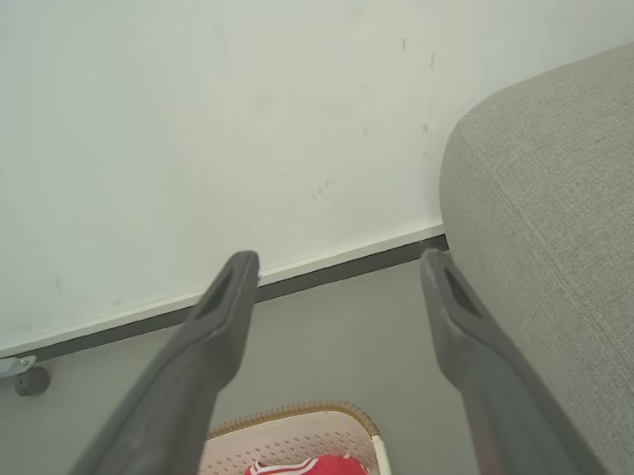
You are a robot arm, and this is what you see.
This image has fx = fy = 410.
[INFO] range delta the surface at x=77, y=127 minus the surface at x=196, y=417 (meters): 0.587
[INFO] range delta the surface at x=268, y=242 minus the surface at x=518, y=65 (meters): 0.198
[INFO] range delta the surface at x=411, y=164 minus the surface at x=458, y=463 (meters): 0.188
[INFO] the surface at x=632, y=145 depth (meters): 0.278
[INFO] straight-line distance the surface at x=268, y=242 to the surface at x=458, y=463 (meters): 0.480
[INFO] estimated 3D distance, the surface at x=632, y=145 to the surface at x=196, y=417 (meters): 0.340
